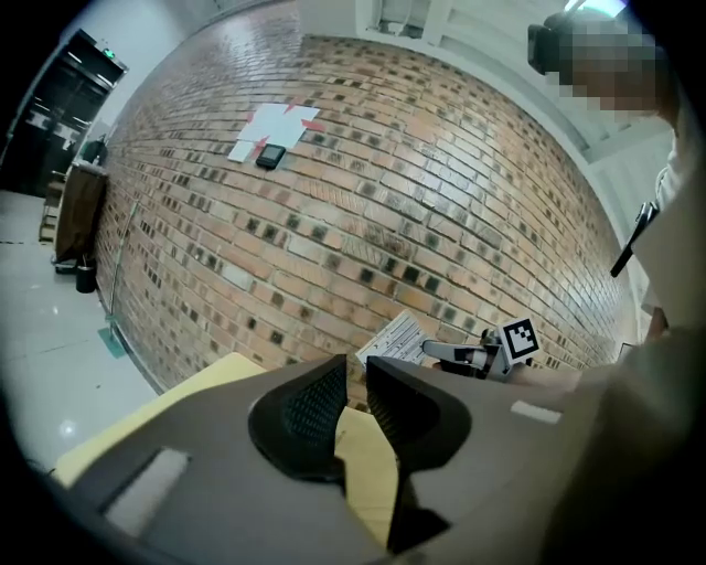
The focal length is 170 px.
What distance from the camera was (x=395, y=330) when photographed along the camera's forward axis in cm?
30.8

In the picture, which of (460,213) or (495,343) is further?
(460,213)

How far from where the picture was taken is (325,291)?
491 millimetres

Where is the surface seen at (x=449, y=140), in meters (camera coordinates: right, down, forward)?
(0.354, -0.513, 0.462)

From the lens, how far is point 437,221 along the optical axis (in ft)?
1.564

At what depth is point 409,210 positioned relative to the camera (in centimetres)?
47.7

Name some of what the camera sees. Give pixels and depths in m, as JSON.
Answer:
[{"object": "card", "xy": [400, 337], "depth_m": 0.301}]

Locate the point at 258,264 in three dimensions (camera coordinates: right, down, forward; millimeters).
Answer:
(-309, -45, 491)

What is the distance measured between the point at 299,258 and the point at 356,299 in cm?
21.3

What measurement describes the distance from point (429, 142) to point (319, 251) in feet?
1.800

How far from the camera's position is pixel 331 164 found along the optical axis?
0.476 metres

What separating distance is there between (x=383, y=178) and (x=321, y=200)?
0.678 feet

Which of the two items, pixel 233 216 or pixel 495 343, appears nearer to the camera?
pixel 495 343

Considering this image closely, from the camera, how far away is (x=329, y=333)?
494 mm

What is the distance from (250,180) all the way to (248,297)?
410 millimetres

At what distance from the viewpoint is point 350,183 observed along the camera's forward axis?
477 millimetres

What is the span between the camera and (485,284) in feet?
1.573

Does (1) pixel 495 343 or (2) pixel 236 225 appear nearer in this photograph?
(1) pixel 495 343
